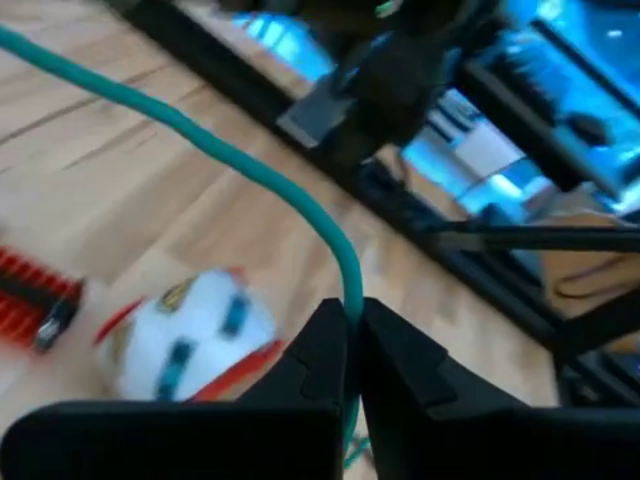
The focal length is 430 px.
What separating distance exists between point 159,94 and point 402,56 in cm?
24.0

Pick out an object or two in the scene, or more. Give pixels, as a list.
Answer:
- green cord (352, 296)

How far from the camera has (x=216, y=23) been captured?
55.0 centimetres

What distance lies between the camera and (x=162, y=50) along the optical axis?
0.474 metres

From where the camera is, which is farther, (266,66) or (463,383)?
(266,66)

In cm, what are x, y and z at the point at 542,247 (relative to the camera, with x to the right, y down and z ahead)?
(24.0, 0.8, 47.7)

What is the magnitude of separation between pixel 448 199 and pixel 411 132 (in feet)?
0.713

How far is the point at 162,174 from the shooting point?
36.6 cm

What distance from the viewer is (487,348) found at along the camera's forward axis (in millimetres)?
488

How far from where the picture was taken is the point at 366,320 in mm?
87

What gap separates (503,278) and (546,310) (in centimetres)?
7.4

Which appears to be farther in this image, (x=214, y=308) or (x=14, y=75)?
(x=14, y=75)

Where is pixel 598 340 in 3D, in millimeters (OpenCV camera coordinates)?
(332, 121, 526)

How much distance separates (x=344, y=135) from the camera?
0.481 metres

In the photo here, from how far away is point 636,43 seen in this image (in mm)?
2790

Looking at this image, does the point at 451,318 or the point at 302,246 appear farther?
the point at 451,318

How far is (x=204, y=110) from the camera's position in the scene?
45.2cm

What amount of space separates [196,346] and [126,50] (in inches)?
14.69
